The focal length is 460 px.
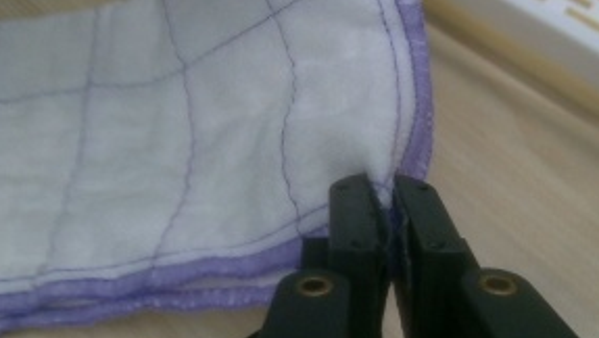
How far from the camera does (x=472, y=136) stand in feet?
0.555

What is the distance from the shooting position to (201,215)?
14.6 cm

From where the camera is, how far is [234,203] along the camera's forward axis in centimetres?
14.0

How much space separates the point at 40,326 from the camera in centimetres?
14.3

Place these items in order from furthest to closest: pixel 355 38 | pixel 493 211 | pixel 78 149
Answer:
pixel 78 149 > pixel 493 211 > pixel 355 38

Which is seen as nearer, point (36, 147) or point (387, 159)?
point (387, 159)

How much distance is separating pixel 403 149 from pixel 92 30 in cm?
16.7

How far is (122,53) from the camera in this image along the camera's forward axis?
0.203 metres

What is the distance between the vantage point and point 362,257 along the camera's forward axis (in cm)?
7.4

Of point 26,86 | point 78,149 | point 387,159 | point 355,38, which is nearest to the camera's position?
point 387,159

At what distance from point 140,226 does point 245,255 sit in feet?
0.148

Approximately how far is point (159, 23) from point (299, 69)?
0.091m

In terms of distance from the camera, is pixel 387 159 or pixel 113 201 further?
pixel 113 201

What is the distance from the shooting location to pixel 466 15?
0.621 feet

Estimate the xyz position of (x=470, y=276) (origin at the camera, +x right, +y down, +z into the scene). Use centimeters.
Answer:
(2.7, 1.7, 6.8)

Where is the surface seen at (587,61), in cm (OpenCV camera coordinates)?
(10.4, -3.9, 15.6)

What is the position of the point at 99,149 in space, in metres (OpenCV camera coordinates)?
(-0.076, -0.007, 0.180)

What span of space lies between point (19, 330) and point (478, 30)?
0.658 feet

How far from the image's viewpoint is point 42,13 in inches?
9.14

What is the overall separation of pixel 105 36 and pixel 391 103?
15.1cm

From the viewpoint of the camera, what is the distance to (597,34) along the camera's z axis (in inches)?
6.78

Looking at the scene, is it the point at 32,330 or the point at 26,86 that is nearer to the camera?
the point at 32,330

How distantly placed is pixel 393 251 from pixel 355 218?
10mm
